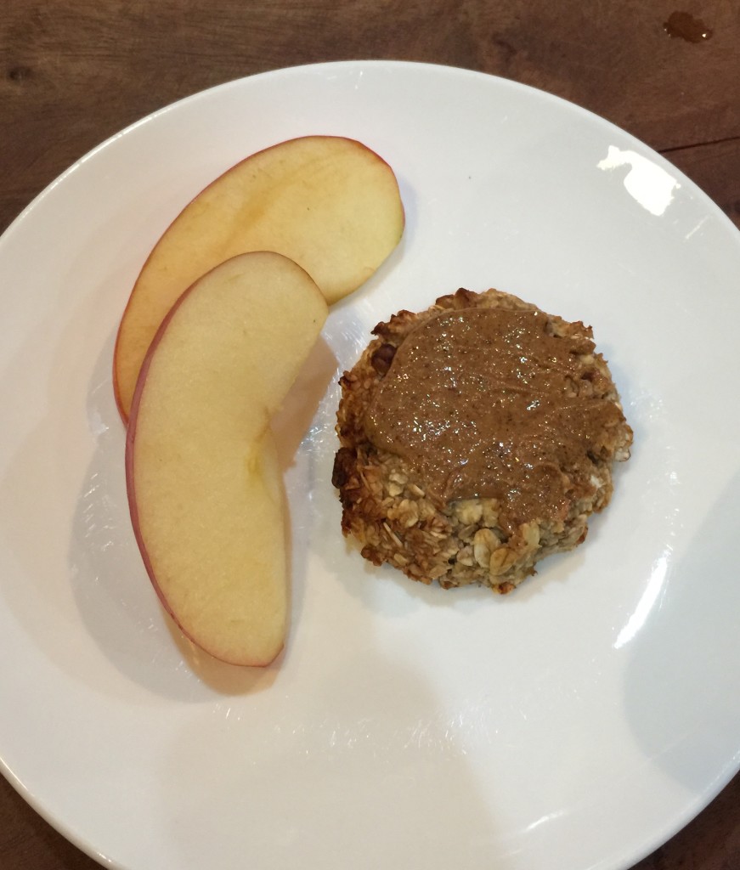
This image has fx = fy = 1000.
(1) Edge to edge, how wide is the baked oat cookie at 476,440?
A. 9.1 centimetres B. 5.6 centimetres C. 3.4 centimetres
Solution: B.
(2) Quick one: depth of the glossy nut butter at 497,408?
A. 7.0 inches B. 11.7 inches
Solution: A.
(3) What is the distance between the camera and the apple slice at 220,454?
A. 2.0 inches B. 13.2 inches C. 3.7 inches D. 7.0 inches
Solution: D.
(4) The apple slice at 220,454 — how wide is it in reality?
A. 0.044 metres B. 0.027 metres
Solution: B.
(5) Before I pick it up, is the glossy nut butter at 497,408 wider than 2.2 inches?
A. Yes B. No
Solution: B.
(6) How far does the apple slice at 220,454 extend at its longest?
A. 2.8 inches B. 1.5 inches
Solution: A.
